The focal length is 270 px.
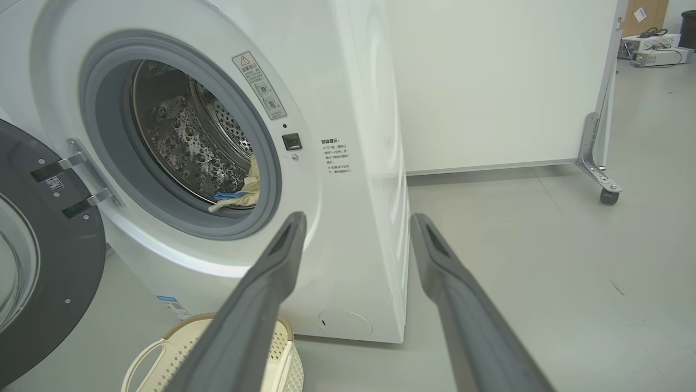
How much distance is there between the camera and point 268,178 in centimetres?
36.1

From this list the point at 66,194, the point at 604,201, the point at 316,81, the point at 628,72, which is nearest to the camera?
the point at 316,81

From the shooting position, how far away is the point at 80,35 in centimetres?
30.2

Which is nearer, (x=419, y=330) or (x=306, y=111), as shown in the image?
(x=306, y=111)

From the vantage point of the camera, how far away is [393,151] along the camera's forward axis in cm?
51.0

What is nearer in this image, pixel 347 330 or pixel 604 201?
pixel 347 330

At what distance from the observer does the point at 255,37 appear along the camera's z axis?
0.829 feet

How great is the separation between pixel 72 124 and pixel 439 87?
0.80m

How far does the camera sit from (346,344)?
547 millimetres

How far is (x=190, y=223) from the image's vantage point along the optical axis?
1.502 feet

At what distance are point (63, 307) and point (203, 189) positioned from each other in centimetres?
31.7

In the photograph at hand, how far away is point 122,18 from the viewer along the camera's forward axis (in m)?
0.28

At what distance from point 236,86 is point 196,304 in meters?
0.49

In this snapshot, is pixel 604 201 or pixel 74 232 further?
pixel 604 201

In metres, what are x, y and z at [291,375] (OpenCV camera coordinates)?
(-0.085, 0.290, 0.426)

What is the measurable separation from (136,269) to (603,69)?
122.0cm

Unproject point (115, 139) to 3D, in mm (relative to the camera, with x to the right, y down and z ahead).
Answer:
(-358, -87, 411)

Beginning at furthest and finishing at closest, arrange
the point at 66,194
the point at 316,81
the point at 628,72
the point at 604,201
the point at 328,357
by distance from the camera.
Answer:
the point at 628,72, the point at 604,201, the point at 328,357, the point at 66,194, the point at 316,81

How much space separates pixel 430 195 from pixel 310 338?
60.7 centimetres

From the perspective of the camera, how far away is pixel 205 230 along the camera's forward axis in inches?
17.94

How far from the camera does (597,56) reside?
0.66 m

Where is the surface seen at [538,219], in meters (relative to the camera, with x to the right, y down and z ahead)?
(0.539, 0.068, 0.732)

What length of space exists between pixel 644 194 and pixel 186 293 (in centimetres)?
120.3
